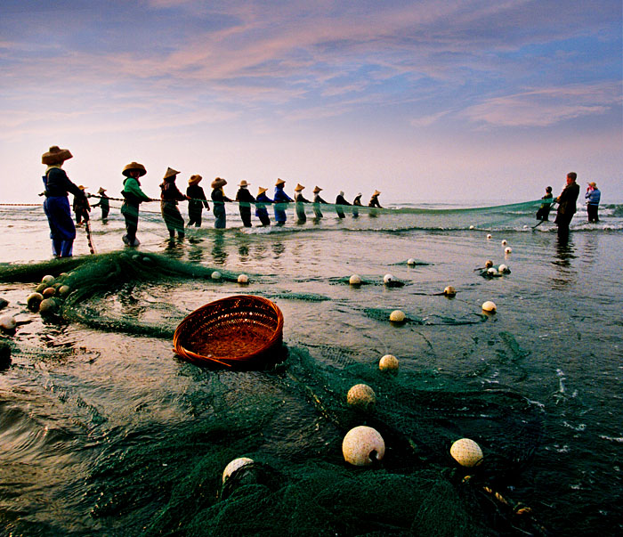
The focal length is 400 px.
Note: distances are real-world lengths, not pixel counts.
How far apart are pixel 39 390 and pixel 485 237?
1599 centimetres

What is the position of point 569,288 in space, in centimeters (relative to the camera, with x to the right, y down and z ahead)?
(441, 34, 678)

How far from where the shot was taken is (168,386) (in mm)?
3398

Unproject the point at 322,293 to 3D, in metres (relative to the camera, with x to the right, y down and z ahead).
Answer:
(0.19, 0.42, 6.63)

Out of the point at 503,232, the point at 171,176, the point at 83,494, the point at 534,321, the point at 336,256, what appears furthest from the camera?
the point at 503,232

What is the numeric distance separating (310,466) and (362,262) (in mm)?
8036

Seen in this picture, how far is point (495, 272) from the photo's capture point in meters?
7.90

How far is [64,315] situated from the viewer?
5227 millimetres

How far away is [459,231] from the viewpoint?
18.5 m

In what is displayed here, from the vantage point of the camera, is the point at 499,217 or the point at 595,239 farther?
the point at 499,217

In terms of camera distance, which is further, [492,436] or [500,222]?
[500,222]

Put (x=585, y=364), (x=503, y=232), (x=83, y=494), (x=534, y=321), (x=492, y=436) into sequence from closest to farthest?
(x=83, y=494) < (x=492, y=436) < (x=585, y=364) < (x=534, y=321) < (x=503, y=232)

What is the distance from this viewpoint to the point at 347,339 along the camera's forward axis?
4.55m

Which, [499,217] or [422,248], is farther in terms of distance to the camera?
[499,217]

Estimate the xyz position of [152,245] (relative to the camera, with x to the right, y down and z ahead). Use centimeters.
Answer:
(-566, -82, 1411)

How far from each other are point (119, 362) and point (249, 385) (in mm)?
1427

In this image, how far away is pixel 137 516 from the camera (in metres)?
2.05

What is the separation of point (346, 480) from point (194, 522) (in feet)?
2.49

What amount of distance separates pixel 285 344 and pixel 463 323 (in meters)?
2.32

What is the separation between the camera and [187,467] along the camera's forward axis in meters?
2.36

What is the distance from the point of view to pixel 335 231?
66.2 feet

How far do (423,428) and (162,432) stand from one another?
178 centimetres

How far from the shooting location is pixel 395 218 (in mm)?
25859
